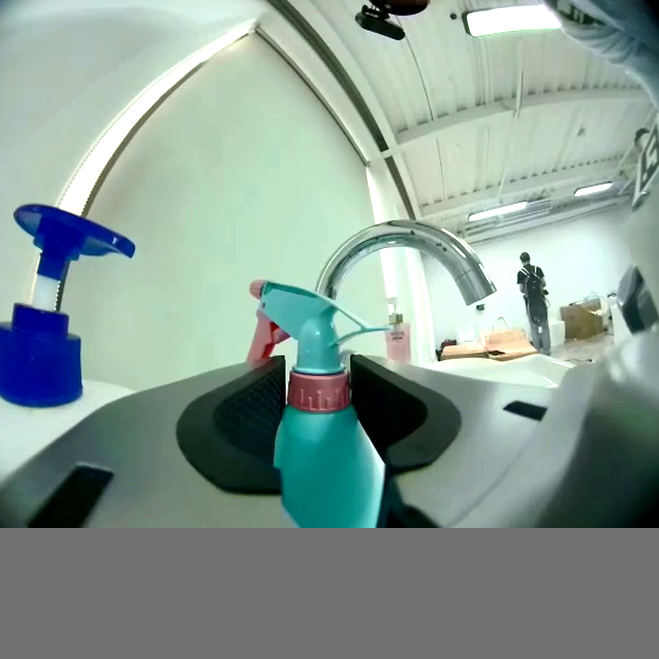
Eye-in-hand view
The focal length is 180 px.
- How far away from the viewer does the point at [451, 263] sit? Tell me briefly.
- About 0.110 metres from the camera.
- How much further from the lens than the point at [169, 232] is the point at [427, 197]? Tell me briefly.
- About 2.741 metres.
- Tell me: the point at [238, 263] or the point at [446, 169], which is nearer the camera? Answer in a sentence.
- It looks like the point at [238, 263] is nearer.
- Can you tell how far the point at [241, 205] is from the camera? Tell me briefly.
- Depth: 0.405 metres.
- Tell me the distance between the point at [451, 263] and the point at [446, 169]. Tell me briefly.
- Straight line: 3.143 metres.
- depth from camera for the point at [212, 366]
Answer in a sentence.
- That's 0.263 metres.
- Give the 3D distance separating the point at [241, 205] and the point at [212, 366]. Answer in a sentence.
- It comes to 0.356 metres.
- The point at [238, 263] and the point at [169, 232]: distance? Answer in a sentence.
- I'd say 0.152 metres.
